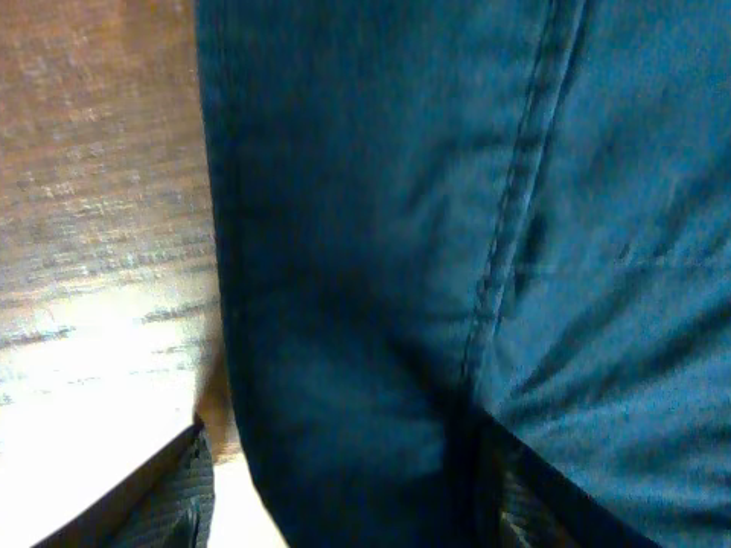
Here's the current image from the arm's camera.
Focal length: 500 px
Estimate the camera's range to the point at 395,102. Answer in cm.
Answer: approximately 7.0 centimetres
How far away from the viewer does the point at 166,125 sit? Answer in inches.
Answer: approximately 2.7 inches
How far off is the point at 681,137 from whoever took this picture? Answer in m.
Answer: approximately 0.077 metres
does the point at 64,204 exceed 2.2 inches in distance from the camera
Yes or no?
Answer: yes
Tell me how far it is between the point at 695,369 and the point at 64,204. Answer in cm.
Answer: approximately 11.3 centimetres
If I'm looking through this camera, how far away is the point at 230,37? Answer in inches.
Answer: approximately 2.5 inches
